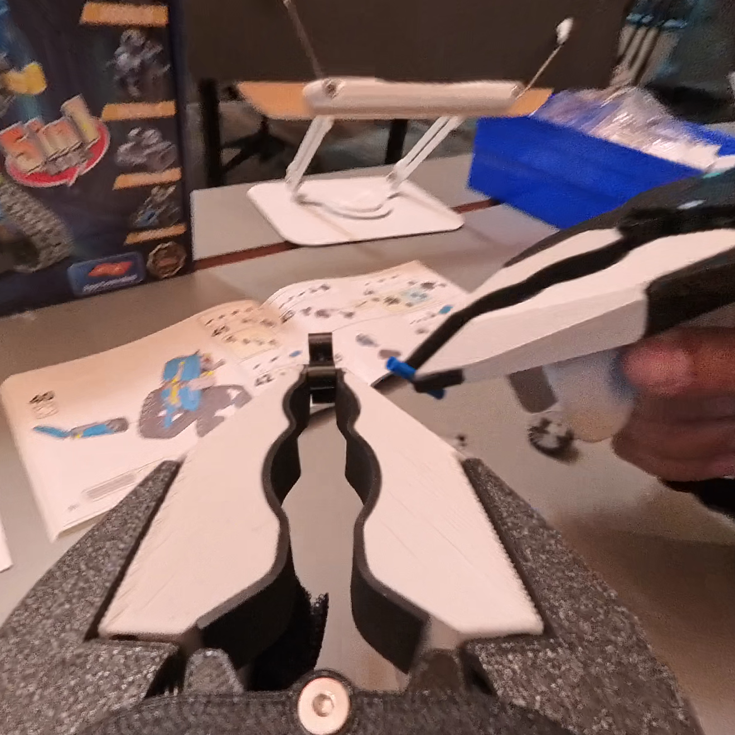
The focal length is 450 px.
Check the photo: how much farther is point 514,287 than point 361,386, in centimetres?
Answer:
3.8 centimetres
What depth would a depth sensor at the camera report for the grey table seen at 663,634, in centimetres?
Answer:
21.1 centimetres
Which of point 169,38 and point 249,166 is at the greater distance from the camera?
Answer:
point 249,166
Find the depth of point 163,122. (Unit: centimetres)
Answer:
31.2 centimetres
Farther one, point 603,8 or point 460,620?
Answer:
point 603,8
